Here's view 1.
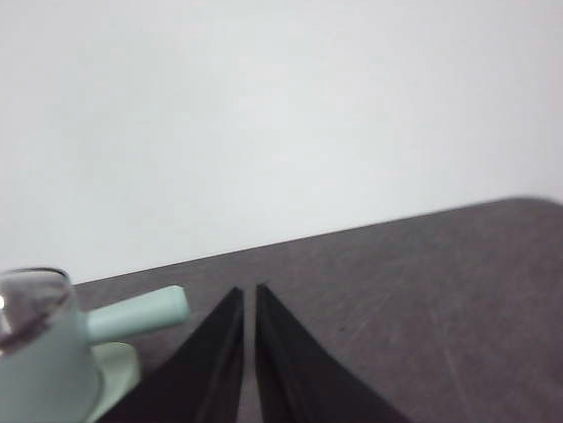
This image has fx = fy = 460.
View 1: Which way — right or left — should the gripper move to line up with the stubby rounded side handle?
left
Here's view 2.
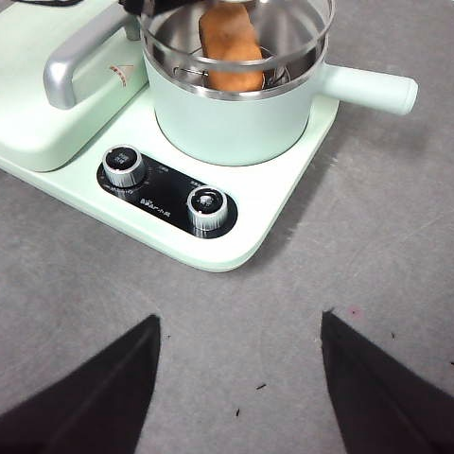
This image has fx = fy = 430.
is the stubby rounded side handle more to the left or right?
right
